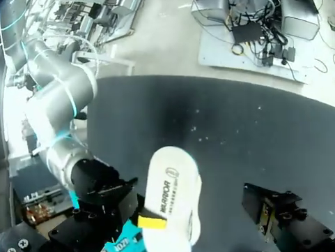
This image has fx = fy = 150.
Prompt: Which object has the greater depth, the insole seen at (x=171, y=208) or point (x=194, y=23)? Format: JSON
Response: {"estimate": "point (x=194, y=23)"}

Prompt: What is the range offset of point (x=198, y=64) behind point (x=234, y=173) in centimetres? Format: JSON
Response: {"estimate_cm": 76.9}

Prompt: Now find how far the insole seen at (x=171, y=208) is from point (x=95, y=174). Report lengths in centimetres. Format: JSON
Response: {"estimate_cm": 13.1}

